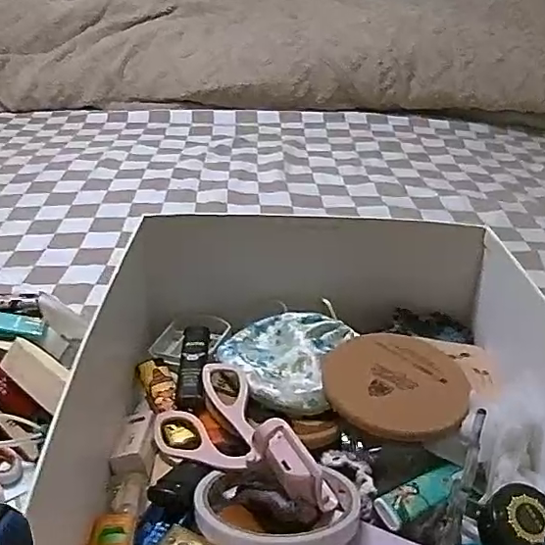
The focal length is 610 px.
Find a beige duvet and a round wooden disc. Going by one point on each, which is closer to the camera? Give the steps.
Beige duvet: pixel (10, 43), depth ≈ 102.0 cm
Round wooden disc: pixel (391, 384), depth ≈ 37.8 cm
Comparison: 37.8 < 102.0
Closer to the camera: round wooden disc
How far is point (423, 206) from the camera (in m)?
0.752
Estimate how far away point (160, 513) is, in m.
0.323
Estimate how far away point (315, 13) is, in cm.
107.8
